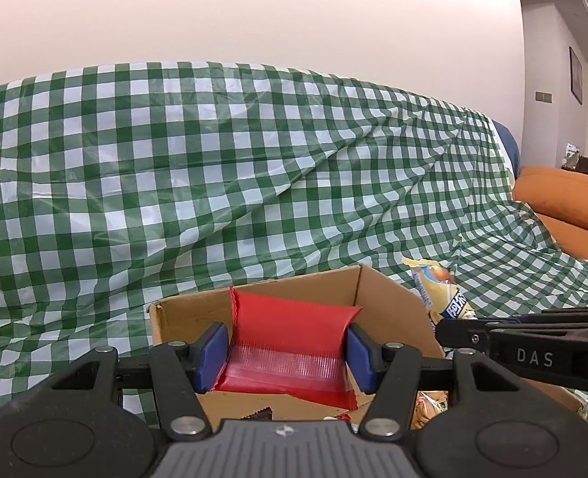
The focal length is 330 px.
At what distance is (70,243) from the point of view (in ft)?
1.386

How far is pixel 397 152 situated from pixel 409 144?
0.201 ft

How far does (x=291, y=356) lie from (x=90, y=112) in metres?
0.534

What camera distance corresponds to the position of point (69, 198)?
0.424 metres

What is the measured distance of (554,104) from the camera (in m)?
1.982

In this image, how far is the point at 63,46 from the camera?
0.478m

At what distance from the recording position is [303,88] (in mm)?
657

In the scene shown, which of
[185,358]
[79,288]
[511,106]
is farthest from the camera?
[511,106]

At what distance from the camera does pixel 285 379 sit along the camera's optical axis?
0.128m

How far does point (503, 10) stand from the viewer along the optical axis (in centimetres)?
124.0

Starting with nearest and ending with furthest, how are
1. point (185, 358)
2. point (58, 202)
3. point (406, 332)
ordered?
point (185, 358)
point (406, 332)
point (58, 202)

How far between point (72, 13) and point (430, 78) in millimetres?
1116

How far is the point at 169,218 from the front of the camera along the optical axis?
0.520m

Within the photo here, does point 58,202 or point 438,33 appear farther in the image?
point 438,33

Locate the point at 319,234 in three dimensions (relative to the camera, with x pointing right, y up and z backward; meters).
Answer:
(0.052, 0.008, -0.671)

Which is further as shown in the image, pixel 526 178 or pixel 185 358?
pixel 526 178

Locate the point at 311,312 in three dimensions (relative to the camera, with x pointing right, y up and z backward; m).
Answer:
(0.008, -0.033, -0.144)

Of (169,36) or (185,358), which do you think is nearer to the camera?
(185,358)

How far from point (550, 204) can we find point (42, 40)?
61.93 inches

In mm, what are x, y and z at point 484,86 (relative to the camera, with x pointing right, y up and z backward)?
(881, 714, -1228)

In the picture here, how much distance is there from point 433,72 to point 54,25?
1.176m

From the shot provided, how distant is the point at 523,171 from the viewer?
1.166 meters

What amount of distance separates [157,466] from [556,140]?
313.3 centimetres
